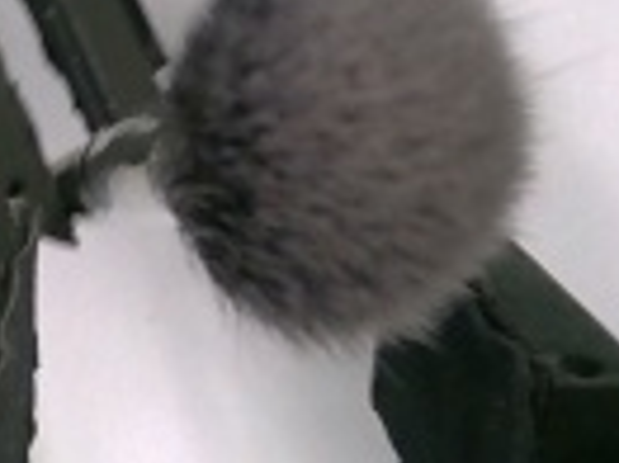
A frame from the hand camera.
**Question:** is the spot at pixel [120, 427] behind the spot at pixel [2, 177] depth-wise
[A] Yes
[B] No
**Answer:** [A] Yes

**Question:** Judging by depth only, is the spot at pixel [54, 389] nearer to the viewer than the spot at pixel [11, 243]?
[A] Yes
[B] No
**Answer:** [B] No

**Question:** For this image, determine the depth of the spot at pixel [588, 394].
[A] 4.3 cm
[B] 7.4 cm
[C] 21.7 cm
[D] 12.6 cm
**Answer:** [B] 7.4 cm

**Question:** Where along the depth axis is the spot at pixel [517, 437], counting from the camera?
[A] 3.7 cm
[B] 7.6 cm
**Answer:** [B] 7.6 cm

